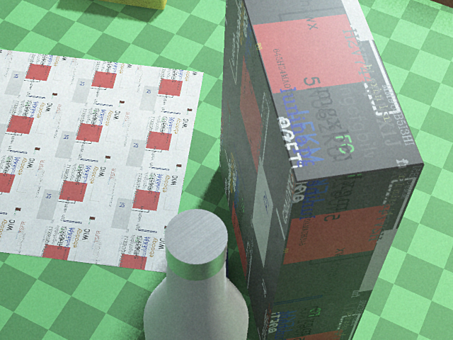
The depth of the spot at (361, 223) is 44.0 cm.
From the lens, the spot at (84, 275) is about 61.8 cm away.
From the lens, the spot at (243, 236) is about 59.5 cm away.
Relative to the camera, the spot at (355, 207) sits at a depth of 42.5 cm.
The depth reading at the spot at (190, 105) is 71.7 cm.
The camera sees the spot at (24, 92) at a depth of 72.0 cm.
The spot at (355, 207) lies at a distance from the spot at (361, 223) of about 1.9 cm.
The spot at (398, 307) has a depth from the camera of 61.1 cm.
